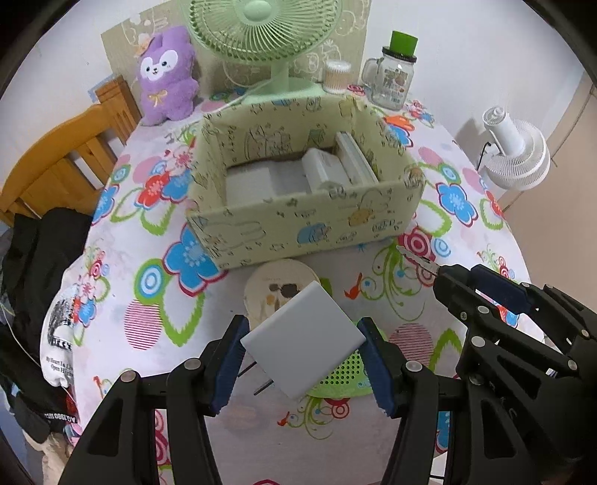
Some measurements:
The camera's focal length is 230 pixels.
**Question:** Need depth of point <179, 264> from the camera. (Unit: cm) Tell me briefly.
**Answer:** Roughly 23.4 centimeters.

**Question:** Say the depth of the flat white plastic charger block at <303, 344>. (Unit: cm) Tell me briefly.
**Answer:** 9.5 centimeters or so.

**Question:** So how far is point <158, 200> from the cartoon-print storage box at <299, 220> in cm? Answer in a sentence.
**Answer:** It comes to 23.2 centimeters.

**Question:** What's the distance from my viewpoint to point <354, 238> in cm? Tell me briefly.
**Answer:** 22.1 centimeters or so.

